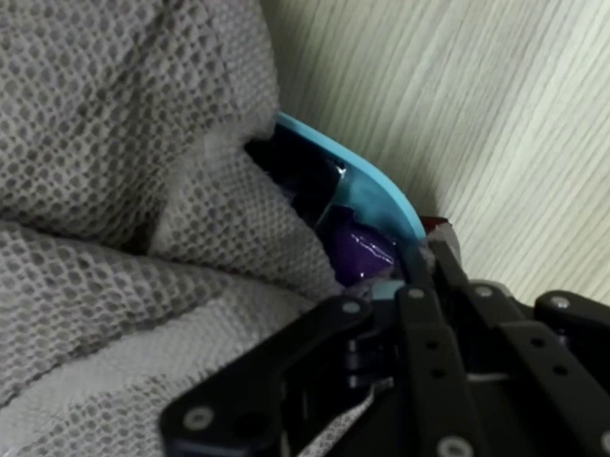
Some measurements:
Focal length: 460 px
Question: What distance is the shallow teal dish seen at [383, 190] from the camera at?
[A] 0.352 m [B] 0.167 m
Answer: B

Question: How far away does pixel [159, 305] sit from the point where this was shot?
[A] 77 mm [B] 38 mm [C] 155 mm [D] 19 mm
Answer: C

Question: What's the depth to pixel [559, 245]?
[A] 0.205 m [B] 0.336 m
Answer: A

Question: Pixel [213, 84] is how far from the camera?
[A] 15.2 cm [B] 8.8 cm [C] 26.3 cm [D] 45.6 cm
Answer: A

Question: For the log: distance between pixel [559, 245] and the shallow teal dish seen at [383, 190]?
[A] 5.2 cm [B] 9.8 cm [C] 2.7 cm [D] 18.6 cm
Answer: B

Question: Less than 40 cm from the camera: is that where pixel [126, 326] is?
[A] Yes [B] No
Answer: A

